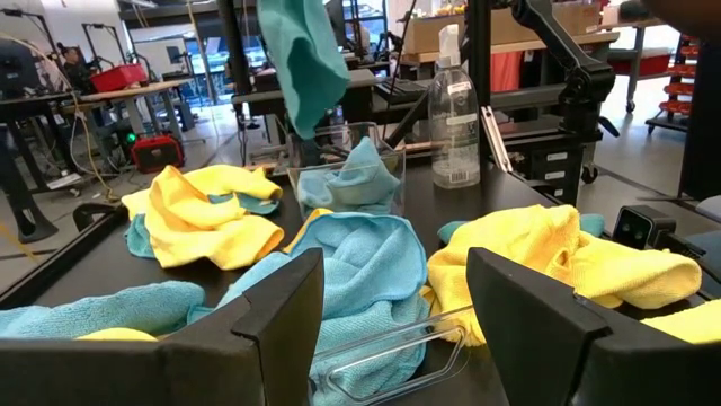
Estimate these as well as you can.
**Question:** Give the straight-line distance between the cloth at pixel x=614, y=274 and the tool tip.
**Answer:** 11.6 in

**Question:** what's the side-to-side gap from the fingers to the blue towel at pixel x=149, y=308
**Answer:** Left: 7.9 in

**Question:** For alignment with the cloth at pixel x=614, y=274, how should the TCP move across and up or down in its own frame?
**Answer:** Right: 8.2 in, down: 4.2 in

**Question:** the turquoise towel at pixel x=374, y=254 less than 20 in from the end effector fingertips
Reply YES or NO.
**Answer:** YES

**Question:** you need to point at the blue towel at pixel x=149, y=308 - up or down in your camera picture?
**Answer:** Down

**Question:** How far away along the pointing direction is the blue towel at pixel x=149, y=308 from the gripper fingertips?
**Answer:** 6.8 in

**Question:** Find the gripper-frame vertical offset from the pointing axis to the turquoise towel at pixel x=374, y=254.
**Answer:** Down: 3.9 in

